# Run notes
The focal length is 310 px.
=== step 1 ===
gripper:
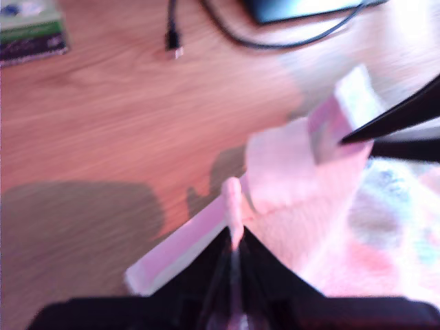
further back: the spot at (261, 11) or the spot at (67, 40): spot at (261, 11)
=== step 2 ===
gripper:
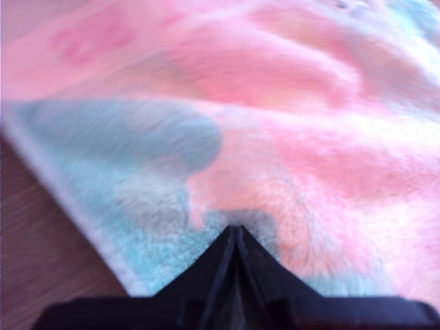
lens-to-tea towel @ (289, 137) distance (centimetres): 13.8
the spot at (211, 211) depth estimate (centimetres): 12.6
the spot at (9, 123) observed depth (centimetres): 12.2
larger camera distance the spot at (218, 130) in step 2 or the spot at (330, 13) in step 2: spot at (330, 13) in step 2
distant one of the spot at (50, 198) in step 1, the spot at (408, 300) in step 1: spot at (50, 198) in step 1
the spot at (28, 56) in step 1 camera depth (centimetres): 21.0
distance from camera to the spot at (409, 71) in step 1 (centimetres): 31.1
